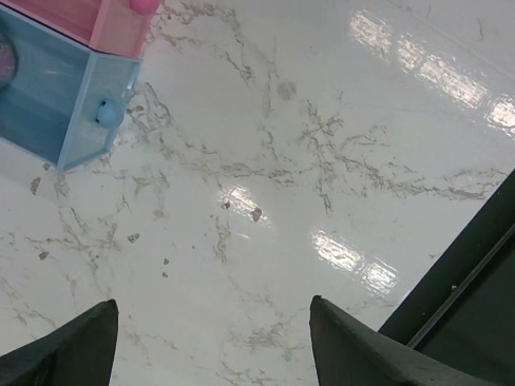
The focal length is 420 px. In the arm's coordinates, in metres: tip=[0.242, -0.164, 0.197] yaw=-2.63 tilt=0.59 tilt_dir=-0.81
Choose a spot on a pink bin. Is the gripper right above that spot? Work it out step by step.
Pink bin: pixel (113, 26)
Going straight down, the gripper lands at: (253, 205)
Gap right in the picture: about -0.079 m
Gap up in the picture: about 0.117 m
Picture right, in the arm's axes = (cos(yaw), sin(yaw)) = (cos(-2.63), sin(-2.63)) = (-0.872, -0.490)
Picture up, in the arm's axes = (-sin(yaw), cos(yaw)) = (0.490, -0.872)
Move = gap right * picture right + gap up * picture up = -0.079 * (-0.872, -0.490) + 0.117 * (0.490, -0.872) = (0.126, -0.063) m
Goal = tip + move = (0.242, -0.164) + (0.126, -0.063) = (0.368, -0.227) m
Distance to move = sqrt(0.126^2 + (-0.063)^2) = 0.141 m
Lined up (within 0.02 m)? 0.141 >= 0.02, so no
